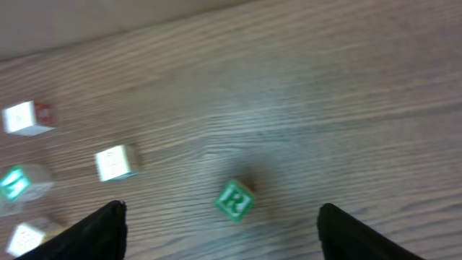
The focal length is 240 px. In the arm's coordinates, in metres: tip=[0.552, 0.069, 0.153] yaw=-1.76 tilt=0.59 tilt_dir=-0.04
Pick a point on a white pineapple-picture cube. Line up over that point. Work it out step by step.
White pineapple-picture cube: at (27, 118)
Where the gripper would land: (242, 187)
Error right in the picture ≈ -0.241 m
Error up in the picture ≈ 0.071 m
Picture right, in the arm's axes = (cos(yaw), sin(yaw)) = (cos(-1.76), sin(-1.76)) = (-0.188, -0.982)
Picture up, in the arm's axes = (-sin(yaw), cos(yaw)) = (0.982, -0.188)
Move = error right * picture right + error up * picture up = -0.241 * (-0.188, -0.982) + 0.071 * (0.982, -0.188) = (0.115, 0.223) m
Goal = tip + move = (0.552, 0.069) + (0.115, 0.223) = (0.667, 0.292) m
Distance to move = sqrt(0.115^2 + 0.223^2) = 0.251 m
Lined up to begin with (within 0.02 m)? 0.251 >= 0.02, so no
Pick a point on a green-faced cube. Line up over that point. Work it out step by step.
Green-faced cube: at (234, 201)
Where the gripper would land: (242, 187)
Error right in the picture ≈ -0.007 m
Error up in the picture ≈ -0.012 m
Picture right, in the arm's axes = (cos(yaw), sin(yaw)) = (cos(-1.76), sin(-1.76)) = (-0.188, -0.982)
Picture up, in the arm's axes = (-sin(yaw), cos(yaw)) = (0.982, -0.188)
Move = error right * picture right + error up * picture up = -0.007 * (-0.188, -0.982) + (-0.012) * (0.982, -0.188) = (-0.010, 0.009) m
Goal = tip + move = (0.552, 0.069) + (-0.010, 0.009) = (0.542, 0.078) m
Distance to move = sqrt((-0.010)^2 + 0.009^2) = 0.013 m
Lined up to begin with (within 0.02 m)? 0.013 < 0.02, so yes
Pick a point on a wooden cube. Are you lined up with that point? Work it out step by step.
Wooden cube: at (26, 181)
Where the gripper would land: (242, 187)
Error right in the picture ≈ -0.230 m
Error up in the picture ≈ 0.002 m
Picture right, in the arm's axes = (cos(yaw), sin(yaw)) = (cos(-1.76), sin(-1.76)) = (-0.188, -0.982)
Picture up, in the arm's axes = (-sin(yaw), cos(yaw)) = (0.982, -0.188)
Move = error right * picture right + error up * picture up = -0.230 * (-0.188, -0.982) + 0.002 * (0.982, -0.188) = (0.045, 0.225) m
Goal = tip + move = (0.552, 0.069) + (0.045, 0.225) = (0.597, 0.294) m
Distance to move = sqrt(0.045^2 + 0.225^2) = 0.229 m
Lined up (within 0.02 m)? 0.229 >= 0.02, so no
